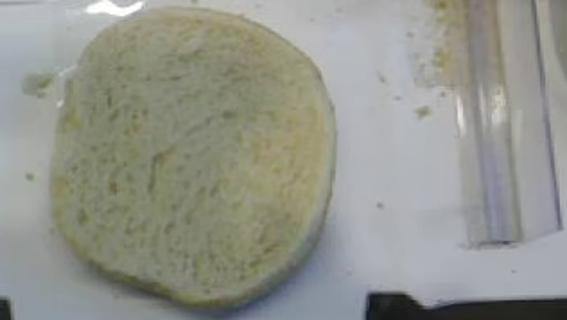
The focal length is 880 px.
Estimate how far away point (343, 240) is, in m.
0.264
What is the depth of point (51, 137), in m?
0.269
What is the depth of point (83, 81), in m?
0.258
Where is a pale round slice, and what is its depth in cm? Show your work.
Position in the image: (194, 150)
Edge pixels: (160, 293), (230, 14)
Apparent size = sqrt((230 - 160)^2 + (293 - 14)^2) = 288 px
True size ≈ 8.4 cm
Depth = focal length * true size / apparent size = 880 * 8.4 / 288 = 25.7 cm
